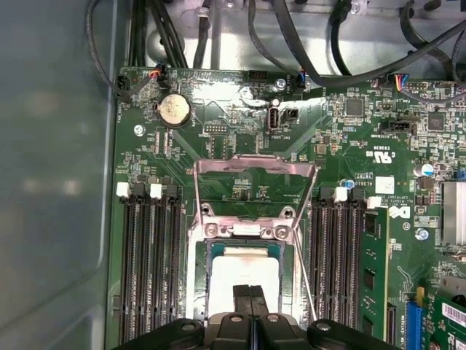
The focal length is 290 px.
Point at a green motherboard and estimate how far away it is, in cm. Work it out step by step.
Location: (274, 138)
Edges: (113, 208), (443, 209)
Size in the image = √((443 − 113)² + (209 − 208)²) = 330 px
Actual size ≈ 22.5 cm
Depth = focal length × actual size ÷ size in the image = 290 × 22.5 ÷ 330 = 19.8 cm
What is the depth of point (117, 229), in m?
0.19
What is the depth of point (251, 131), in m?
0.20
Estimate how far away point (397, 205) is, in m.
0.20
